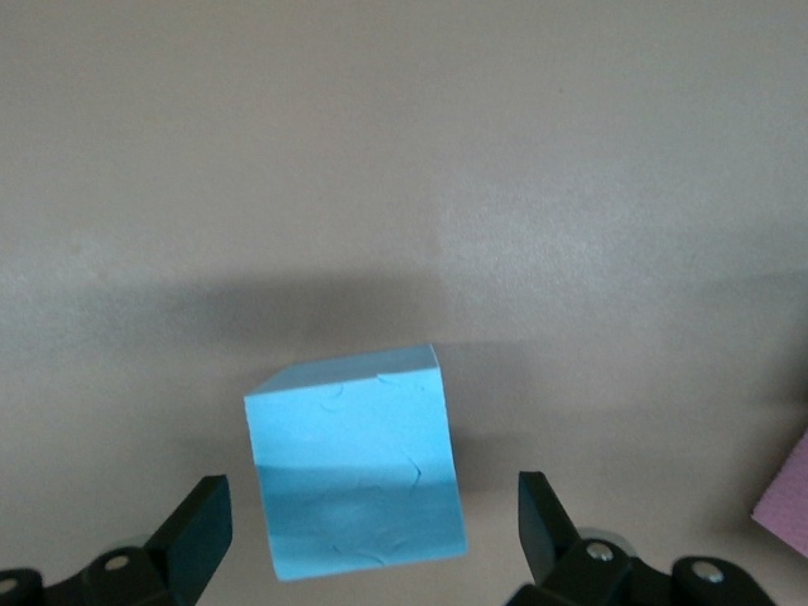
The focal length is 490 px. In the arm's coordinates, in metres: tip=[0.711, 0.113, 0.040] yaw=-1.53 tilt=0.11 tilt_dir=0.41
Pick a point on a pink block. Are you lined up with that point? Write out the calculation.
Pink block: pixel (788, 500)
Where the gripper would land: (374, 482)
Offset right in the image ≈ 0.163 m
Offset up in the image ≈ -0.022 m
Image right, in the arm's axes = (cos(yaw), sin(yaw)) = (cos(-1.53), sin(-1.53)) = (0.041, -0.999)
Image up, in the arm's axes = (-sin(yaw), cos(yaw)) = (0.999, 0.041)
Move = offset right × image right + offset up × image up = 0.163 × (0.041, -0.999) + (-0.022) × (0.999, 0.041) = (-0.015, -0.164) m
Goal = tip + move = (0.711, 0.113) + (-0.015, -0.164) = (0.696, -0.051) m
Length of the move = √((-0.015)² + (-0.164)²) = 0.165 m
Lined up (within 0.02 m)? 0.165 ≥ 0.02, so no
